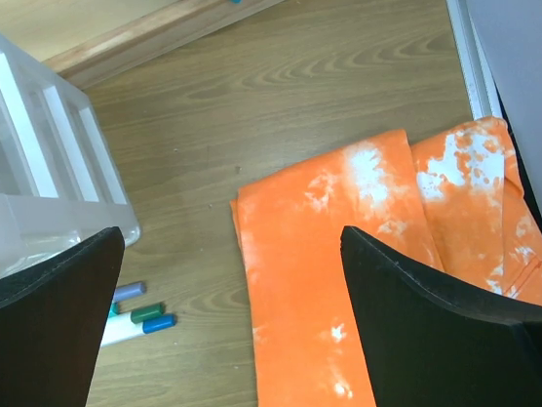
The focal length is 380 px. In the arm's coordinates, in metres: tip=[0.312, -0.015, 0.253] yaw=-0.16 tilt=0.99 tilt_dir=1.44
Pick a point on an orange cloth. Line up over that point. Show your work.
Orange cloth: pixel (441, 198)
Where the gripper would land: (249, 233)
Gap right in the picture ≈ 0.176 m
Gap up in the picture ≈ 0.029 m
Picture right, in the arm's axes = (cos(yaw), sin(yaw)) = (cos(-0.16), sin(-0.16)) = (0.987, -0.159)
Picture up, in the arm's axes = (-sin(yaw), cos(yaw)) = (0.159, 0.987)
Move = gap right × picture right + gap up × picture up = 0.176 × (0.987, -0.159) + 0.029 × (0.159, 0.987) = (0.178, 0.001) m
Target = tip + move = (0.312, -0.015) + (0.178, 0.001) = (0.490, -0.014) m
Length of the move = √(0.178² + 0.001²) = 0.178 m
Lined up to begin with (within 0.02 m)? 0.178 ≥ 0.02, so no
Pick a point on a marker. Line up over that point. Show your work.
Marker: pixel (120, 329)
Where the gripper would land: (249, 233)
Gap right in the picture ≈ -0.130 m
Gap up in the picture ≈ -0.094 m
Picture right, in the arm's axes = (cos(yaw), sin(yaw)) = (cos(-0.16), sin(-0.16)) = (0.987, -0.159)
Picture up, in the arm's axes = (-sin(yaw), cos(yaw)) = (0.159, 0.987)
Move = gap right × picture right + gap up × picture up = -0.130 × (0.987, -0.159) + (-0.094) × (0.159, 0.987) = (-0.143, -0.072) m
Target = tip + move = (0.312, -0.015) + (-0.143, -0.072) = (0.169, -0.087) m
Length of the move = √((-0.143)² + (-0.072)²) = 0.160 m
Lined up to begin with (within 0.02 m)? 0.160 ≥ 0.02, so no
